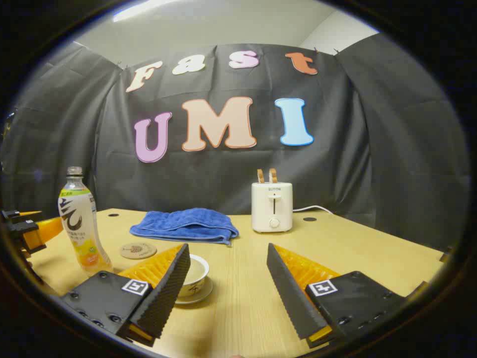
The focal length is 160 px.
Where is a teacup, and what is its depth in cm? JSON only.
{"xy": [197, 273], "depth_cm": 19.7}
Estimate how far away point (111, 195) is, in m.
0.857
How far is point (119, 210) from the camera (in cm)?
76.2
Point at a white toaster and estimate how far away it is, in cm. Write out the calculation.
Location: (271, 207)
Edges: (251, 207), (292, 207)
Apparent span = 292 − 251 = 41 px
Real span ≈ 12.9 cm
Distance from the camera = focal length × real span ÷ apparent span = 160 × 12.9 ÷ 41 = 50.3 cm
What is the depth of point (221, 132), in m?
0.803
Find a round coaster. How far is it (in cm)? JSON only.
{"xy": [138, 249], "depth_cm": 31.8}
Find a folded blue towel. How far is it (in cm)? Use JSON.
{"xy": [186, 223], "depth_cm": 46.0}
